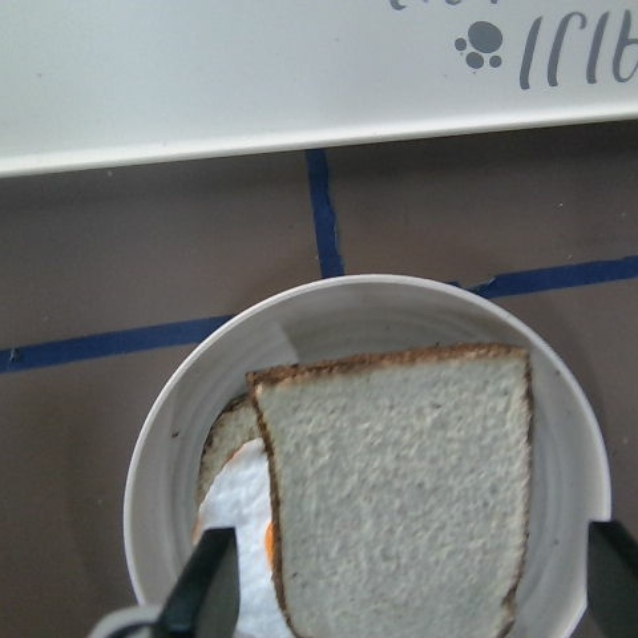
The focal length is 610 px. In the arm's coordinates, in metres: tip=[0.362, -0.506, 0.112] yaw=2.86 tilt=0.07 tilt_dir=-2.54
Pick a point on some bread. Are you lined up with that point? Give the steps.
Bread: at (400, 451)
Spot straight below the gripper: (386, 467)
Error right in the image ≈ 0.006 m
Error up in the image ≈ 0.006 m
Image right, in the arm's axes = (cos(yaw), sin(yaw)) = (cos(2.86), sin(2.86)) = (-0.961, 0.278)
Image up, in the arm's axes = (-sin(yaw), cos(yaw)) = (-0.278, -0.961)
Move = error right × image right + error up × image up = 0.006 × (-0.961, 0.278) + 0.006 × (-0.278, -0.961) = (-0.007, -0.004) m
Goal = tip + move = (0.362, -0.506) + (-0.007, -0.004) = (0.355, -0.510) m
Distance to move = √((-0.007)² + (-0.004)²) = 0.008 m
Lined up (within 0.02 m)? 0.008 < 0.02, so yes
